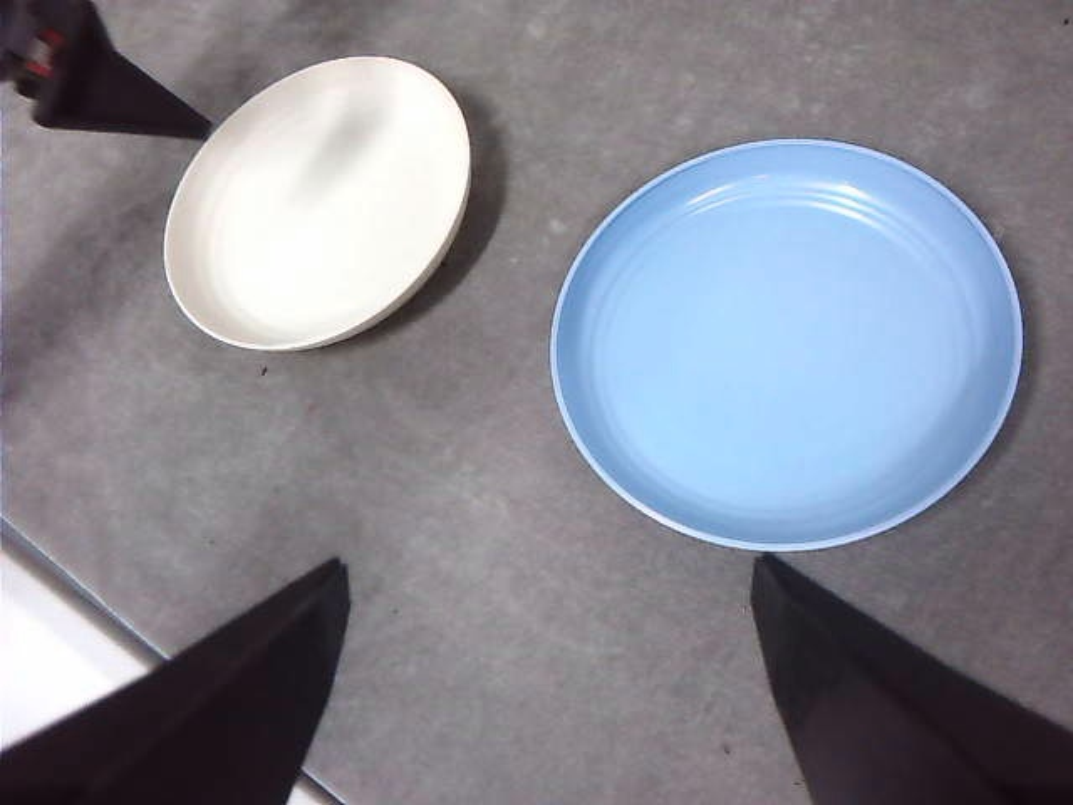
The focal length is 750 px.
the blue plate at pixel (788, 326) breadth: 199mm
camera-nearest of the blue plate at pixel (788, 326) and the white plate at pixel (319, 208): the blue plate
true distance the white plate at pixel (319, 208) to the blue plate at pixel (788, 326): 291mm
